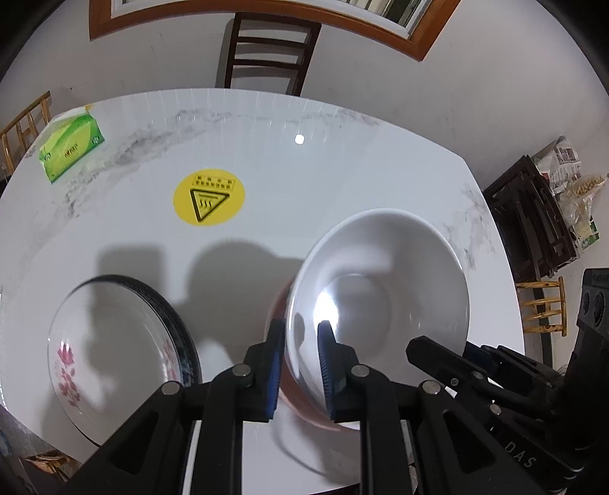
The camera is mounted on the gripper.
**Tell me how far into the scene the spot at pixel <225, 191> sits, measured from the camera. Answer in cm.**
29.6

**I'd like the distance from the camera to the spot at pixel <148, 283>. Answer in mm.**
225

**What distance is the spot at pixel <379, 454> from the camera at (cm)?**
4.1

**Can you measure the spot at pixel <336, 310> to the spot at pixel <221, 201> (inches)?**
8.5

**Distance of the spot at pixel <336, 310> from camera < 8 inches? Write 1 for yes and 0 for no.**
1

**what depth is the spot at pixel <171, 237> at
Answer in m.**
0.253

